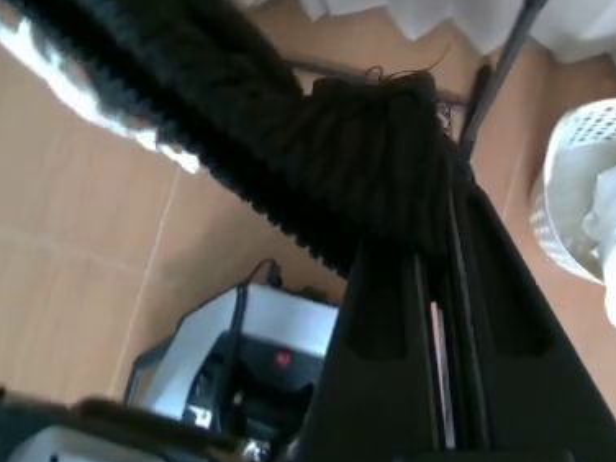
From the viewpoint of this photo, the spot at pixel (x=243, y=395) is 1.12 meters away.
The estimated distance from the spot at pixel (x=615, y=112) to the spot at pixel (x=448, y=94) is 0.43 meters.
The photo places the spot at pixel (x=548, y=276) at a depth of 1.26 meters.
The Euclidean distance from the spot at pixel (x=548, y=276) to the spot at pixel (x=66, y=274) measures 1.22 meters.
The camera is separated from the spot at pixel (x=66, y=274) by 1.48 meters.
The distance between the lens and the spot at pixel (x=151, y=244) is 1.45 meters.
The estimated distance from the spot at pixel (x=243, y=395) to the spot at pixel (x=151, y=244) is 0.52 meters.
